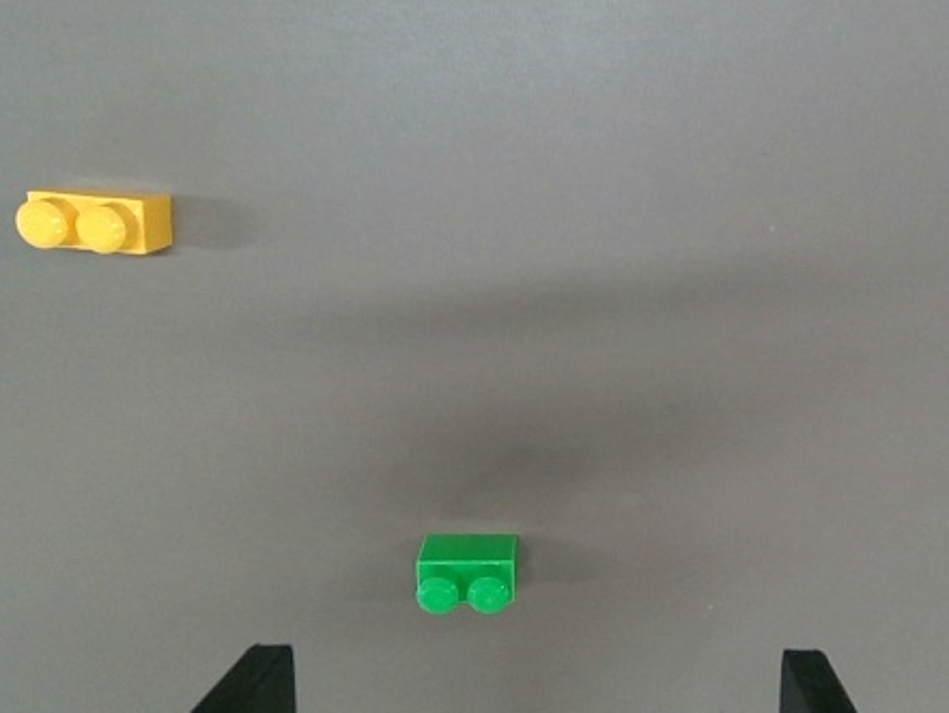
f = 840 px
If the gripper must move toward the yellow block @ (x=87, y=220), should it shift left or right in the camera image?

Left

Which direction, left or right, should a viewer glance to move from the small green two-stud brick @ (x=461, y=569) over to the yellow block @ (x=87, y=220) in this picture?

Left

